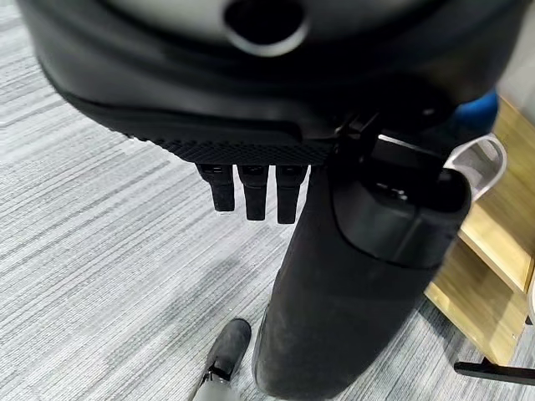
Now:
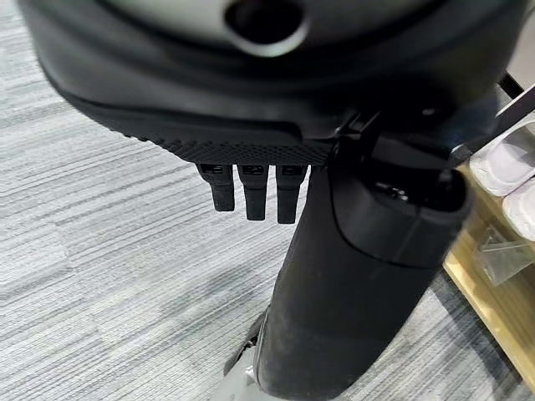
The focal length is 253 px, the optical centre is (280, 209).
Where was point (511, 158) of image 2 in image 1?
hidden
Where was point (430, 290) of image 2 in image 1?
hidden
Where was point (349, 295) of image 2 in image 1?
on the gripper
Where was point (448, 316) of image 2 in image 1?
hidden
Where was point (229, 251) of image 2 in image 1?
[168, 281]
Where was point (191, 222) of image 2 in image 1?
[121, 261]
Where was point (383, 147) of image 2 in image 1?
on the gripper
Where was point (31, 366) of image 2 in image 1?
out of view
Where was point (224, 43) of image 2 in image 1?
on the gripper
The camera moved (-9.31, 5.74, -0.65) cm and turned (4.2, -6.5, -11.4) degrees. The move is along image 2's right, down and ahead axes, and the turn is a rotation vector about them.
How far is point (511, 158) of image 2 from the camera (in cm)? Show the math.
Same point in image 1: hidden, so can't triangulate
Estimated depth ≈ 41.4 cm
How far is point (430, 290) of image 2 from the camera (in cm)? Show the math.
Same point in image 1: hidden, so can't triangulate
Estimated depth ≈ 63.3 cm
